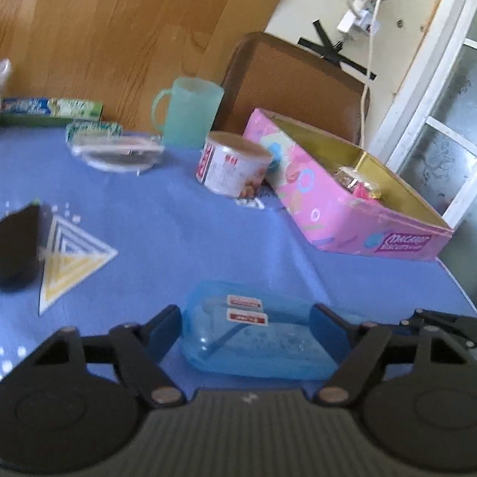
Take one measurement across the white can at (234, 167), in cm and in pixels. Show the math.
True size ≈ 8.0 cm
Edge pixels: (201, 152), (262, 180)
Apparent size = √((262 - 201)² + (180 - 152)²) = 67 px
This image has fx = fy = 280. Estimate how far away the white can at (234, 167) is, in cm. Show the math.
Depth = focal length × true size / apparent size = 280 × 8.0 / 67 = 33.4 cm
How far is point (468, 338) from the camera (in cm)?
17.3
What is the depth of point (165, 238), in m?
0.232
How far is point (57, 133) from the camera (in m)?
0.311
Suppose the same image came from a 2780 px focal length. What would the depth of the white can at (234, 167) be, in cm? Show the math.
Depth = focal length × true size / apparent size = 2780 × 8.0 / 67 = 331.9 cm
